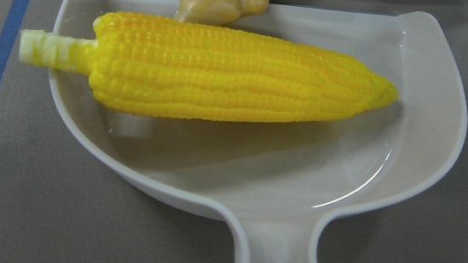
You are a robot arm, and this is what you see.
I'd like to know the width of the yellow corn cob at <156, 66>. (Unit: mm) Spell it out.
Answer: forty-six millimetres
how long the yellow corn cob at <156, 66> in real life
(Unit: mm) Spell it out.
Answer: two hundred eight millimetres
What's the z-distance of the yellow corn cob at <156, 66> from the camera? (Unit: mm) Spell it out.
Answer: one hundred eighty millimetres
